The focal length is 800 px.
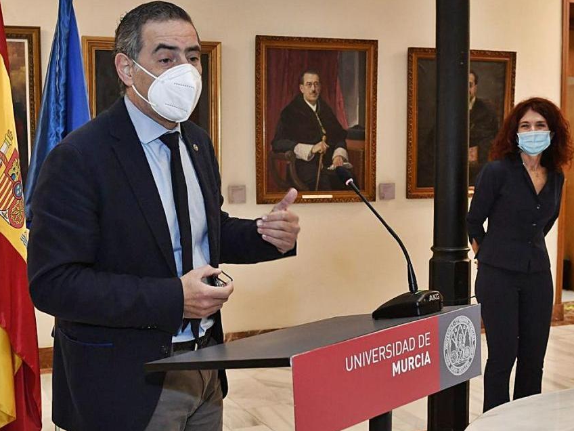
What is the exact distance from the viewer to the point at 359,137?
21.1 ft

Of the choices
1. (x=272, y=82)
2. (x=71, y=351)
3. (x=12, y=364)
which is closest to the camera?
(x=71, y=351)

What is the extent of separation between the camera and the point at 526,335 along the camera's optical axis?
405 centimetres

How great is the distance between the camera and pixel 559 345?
6527 mm

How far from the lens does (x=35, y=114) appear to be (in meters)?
5.63

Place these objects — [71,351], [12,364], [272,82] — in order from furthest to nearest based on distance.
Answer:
1. [272,82]
2. [12,364]
3. [71,351]

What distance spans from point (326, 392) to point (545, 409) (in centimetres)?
68

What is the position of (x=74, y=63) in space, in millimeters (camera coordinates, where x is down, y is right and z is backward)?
(-690, -966, -3658)

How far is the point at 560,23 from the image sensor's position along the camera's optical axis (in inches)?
279

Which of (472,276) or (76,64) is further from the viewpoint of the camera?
(472,276)

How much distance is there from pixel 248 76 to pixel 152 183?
428cm

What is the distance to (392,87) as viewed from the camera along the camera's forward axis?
653cm

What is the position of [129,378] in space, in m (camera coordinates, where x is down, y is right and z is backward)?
(0.39, -0.38, -1.93)

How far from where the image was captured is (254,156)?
20.3ft

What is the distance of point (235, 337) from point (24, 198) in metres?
2.57

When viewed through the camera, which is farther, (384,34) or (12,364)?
(384,34)

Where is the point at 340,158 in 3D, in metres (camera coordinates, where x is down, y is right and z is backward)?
(-0.45, 0.43, -6.41)

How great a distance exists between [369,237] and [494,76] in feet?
5.84

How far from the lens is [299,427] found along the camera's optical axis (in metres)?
1.31

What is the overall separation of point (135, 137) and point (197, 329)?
506 millimetres

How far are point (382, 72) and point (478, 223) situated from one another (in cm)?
251

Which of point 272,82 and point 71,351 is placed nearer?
point 71,351

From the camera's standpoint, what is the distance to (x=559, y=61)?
7087 millimetres
